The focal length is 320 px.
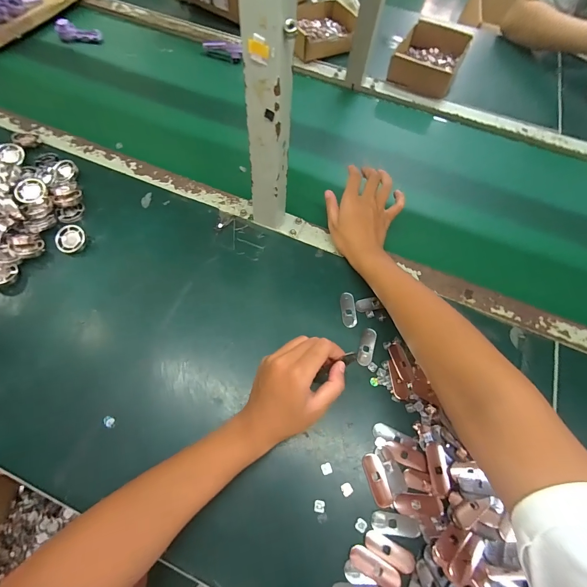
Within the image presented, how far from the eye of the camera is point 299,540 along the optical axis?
1.032 feet

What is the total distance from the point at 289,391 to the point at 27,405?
0.970ft

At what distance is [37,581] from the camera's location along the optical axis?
0.805 feet

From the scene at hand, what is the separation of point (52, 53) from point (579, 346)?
114.0 cm

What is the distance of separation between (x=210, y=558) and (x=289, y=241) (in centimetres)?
38.2

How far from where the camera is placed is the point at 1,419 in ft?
1.13

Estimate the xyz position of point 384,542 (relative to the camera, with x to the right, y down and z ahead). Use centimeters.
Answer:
(9.1, 24.9, 31.9)

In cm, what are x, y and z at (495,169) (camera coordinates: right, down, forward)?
(43.8, -26.8, 69.3)

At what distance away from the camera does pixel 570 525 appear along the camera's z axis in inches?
7.53

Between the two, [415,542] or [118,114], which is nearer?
[415,542]

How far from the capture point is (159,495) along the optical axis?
29.7 cm

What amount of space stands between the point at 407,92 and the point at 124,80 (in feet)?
2.00

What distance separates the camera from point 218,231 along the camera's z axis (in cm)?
48.0

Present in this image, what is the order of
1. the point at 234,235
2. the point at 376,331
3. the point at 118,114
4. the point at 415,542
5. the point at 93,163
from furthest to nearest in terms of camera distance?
1. the point at 118,114
2. the point at 93,163
3. the point at 234,235
4. the point at 376,331
5. the point at 415,542

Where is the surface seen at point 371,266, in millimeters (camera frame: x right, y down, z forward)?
(100, -35, 409)

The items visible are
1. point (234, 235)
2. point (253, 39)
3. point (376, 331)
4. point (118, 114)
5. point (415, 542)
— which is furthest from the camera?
point (118, 114)

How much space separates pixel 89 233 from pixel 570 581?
1.941 feet

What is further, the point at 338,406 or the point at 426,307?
the point at 338,406

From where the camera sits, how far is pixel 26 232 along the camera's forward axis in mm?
443

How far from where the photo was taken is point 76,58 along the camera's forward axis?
0.71 meters

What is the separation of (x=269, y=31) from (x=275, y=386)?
0.31 metres

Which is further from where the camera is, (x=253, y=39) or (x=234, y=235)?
(x=234, y=235)

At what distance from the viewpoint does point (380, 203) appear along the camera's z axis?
1.508 ft
